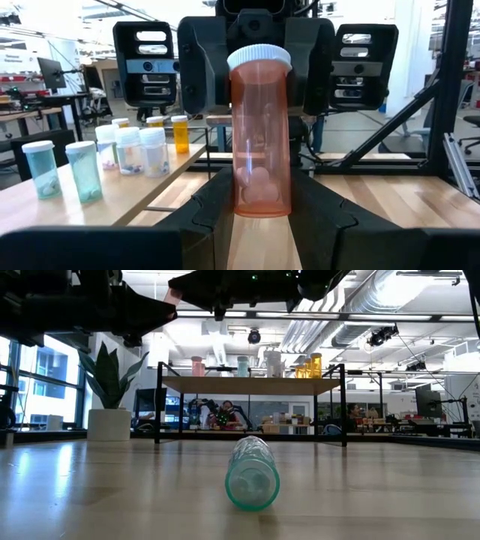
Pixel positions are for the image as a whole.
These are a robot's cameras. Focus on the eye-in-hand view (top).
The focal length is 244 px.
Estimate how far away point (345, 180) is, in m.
0.61
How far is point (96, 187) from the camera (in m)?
0.27
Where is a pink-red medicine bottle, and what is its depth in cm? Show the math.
Pixel: (258, 142)
Opposite edges: (258, 44), (267, 217)
Size in pixels = √((267 − 258)² + (217 − 44)²) = 173 px
True size ≈ 6.8 cm
Depth = focal length × true size / size in pixels = 244 × 6.8 / 173 = 9.6 cm
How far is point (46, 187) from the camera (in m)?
0.27
